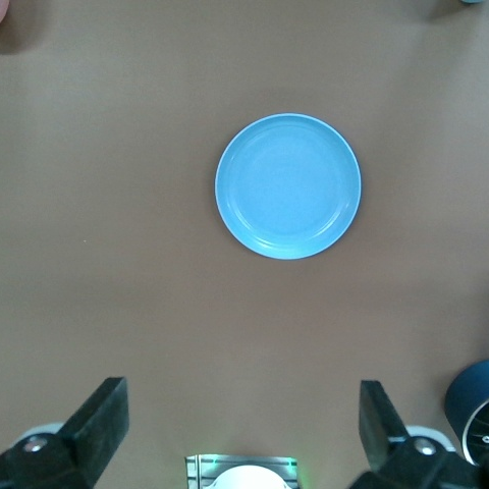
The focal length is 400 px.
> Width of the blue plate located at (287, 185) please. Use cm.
20 centimeters
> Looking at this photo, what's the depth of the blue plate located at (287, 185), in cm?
55 centimeters
